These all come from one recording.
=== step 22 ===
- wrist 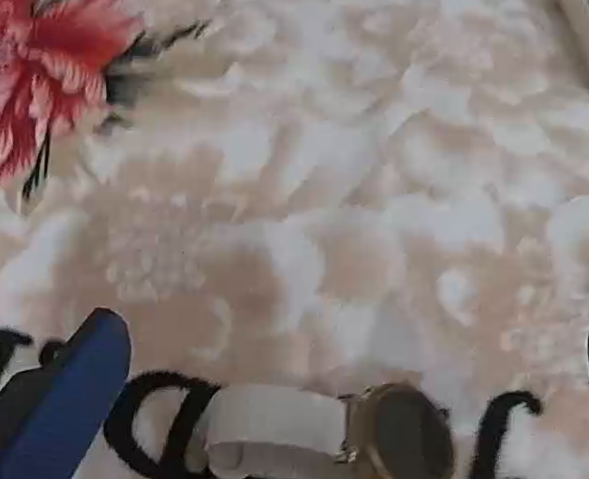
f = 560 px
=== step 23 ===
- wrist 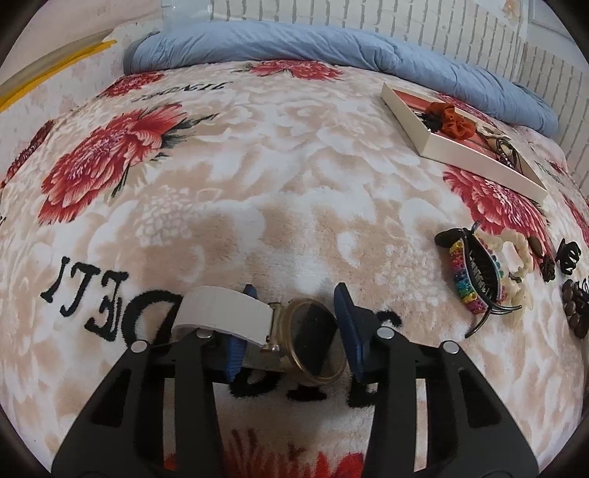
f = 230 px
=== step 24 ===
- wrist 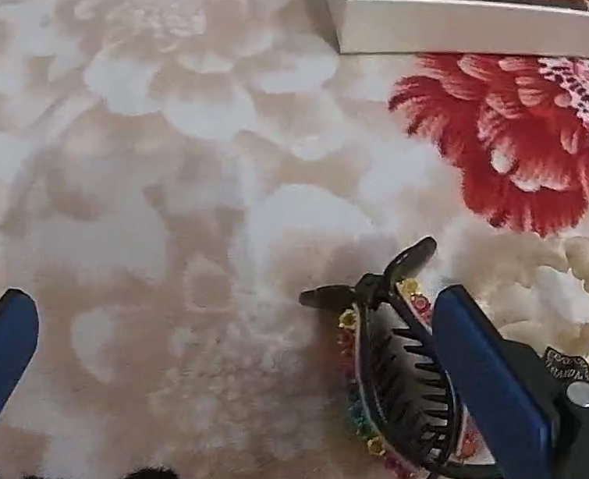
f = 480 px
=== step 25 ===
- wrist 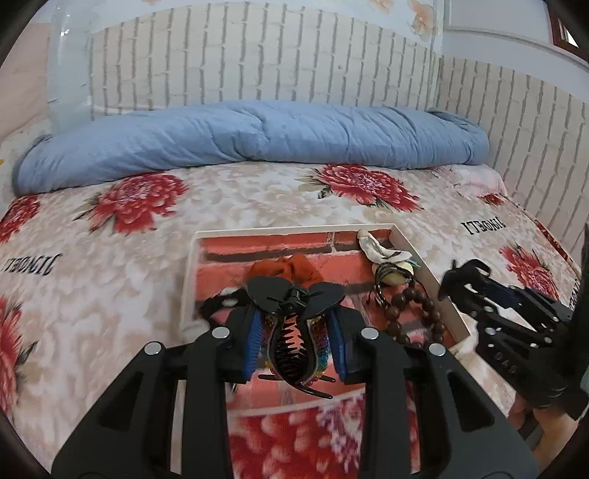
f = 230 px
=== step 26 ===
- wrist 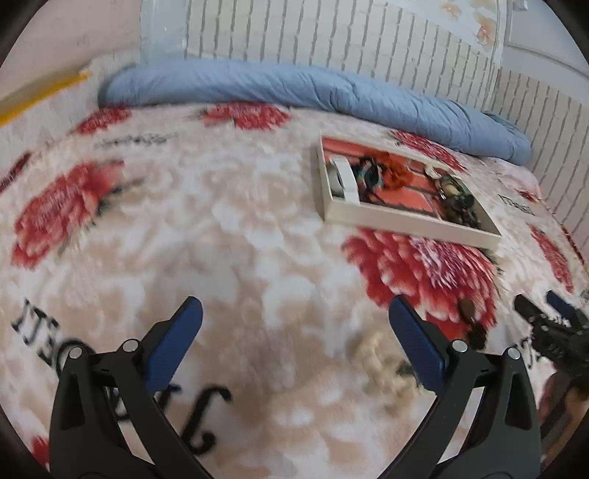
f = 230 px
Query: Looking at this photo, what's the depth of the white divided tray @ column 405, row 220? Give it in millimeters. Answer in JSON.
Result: {"answer_mm": 260}
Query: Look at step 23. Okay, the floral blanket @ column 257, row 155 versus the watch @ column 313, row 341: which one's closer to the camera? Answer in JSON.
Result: {"answer": "watch"}
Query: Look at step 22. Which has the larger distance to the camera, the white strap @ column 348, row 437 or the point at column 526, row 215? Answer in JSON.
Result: {"answer": "point at column 526, row 215"}
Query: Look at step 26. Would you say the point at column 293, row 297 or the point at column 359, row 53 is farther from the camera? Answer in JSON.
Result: {"answer": "point at column 359, row 53"}
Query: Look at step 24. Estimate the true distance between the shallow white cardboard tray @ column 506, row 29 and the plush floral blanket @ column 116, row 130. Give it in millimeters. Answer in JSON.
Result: {"answer_mm": 206}
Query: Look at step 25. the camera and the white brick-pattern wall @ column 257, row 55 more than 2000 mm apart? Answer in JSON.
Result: {"answer": false}
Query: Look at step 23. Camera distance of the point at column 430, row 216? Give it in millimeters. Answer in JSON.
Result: {"answer_mm": 175}
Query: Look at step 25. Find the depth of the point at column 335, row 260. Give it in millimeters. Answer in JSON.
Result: {"answer_mm": 338}
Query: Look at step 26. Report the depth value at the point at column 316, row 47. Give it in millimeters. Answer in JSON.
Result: {"answer_mm": 823}
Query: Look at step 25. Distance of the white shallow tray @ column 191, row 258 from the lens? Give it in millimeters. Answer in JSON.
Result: {"answer_mm": 268}
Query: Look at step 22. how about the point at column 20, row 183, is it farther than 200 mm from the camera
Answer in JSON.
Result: {"answer": true}
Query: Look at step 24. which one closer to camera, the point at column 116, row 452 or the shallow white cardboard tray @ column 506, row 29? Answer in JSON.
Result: {"answer": "point at column 116, row 452"}
